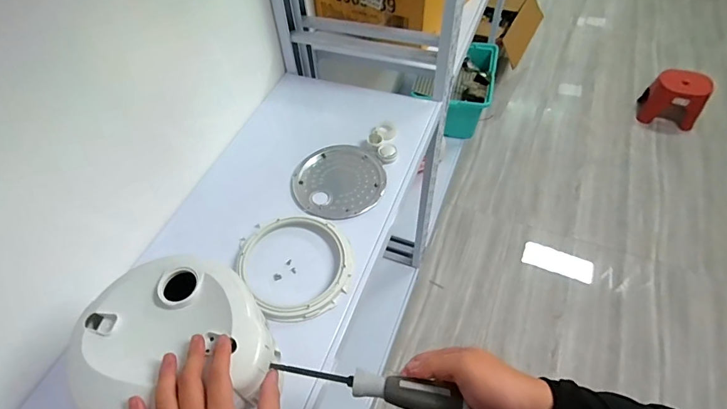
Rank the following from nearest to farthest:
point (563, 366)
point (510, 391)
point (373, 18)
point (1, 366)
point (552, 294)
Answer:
point (510, 391) → point (1, 366) → point (373, 18) → point (563, 366) → point (552, 294)

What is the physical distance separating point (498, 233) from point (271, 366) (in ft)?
5.418

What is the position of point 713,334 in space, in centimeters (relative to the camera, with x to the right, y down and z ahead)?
(130.8, 48.9, 161.5)

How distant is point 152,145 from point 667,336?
1893 millimetres

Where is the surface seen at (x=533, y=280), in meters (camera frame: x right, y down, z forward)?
(0.713, 0.323, 1.772)

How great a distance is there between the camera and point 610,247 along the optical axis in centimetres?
190.8

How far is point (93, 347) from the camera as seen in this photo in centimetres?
40.4

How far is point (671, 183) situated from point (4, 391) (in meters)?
2.703

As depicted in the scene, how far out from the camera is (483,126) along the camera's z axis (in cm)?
232.5

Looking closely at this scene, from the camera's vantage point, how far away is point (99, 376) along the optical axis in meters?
0.380

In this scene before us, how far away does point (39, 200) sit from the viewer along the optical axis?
0.727 m

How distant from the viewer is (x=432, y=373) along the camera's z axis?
39.1 centimetres

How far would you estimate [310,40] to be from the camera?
41.84 inches

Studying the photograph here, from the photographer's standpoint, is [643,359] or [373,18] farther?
[643,359]

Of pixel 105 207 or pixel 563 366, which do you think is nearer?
pixel 105 207

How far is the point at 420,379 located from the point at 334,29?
3.066 ft

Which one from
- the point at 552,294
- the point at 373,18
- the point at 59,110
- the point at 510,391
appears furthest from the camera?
the point at 552,294

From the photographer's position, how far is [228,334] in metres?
0.410

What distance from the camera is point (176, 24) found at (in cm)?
80.6

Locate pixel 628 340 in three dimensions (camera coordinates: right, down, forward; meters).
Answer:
(1.005, 0.521, 1.618)

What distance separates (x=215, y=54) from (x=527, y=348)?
58.77 inches

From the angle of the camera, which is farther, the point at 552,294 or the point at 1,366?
the point at 552,294

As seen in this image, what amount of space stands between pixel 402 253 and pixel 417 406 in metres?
1.256
